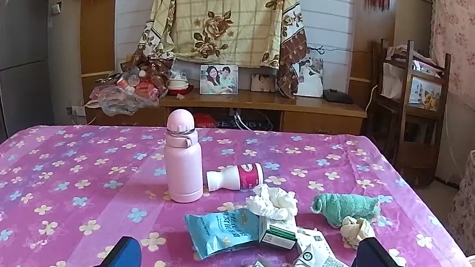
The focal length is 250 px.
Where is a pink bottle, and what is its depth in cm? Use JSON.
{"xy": [182, 146], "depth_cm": 41.8}
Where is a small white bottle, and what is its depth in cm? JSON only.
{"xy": [246, 176], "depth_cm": 49.1}
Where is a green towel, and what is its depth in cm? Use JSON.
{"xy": [333, 206], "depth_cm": 39.5}
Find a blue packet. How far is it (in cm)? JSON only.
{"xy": [227, 230], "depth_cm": 35.2}
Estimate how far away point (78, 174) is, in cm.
53.3
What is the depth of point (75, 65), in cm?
160.0
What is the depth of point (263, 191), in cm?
39.1
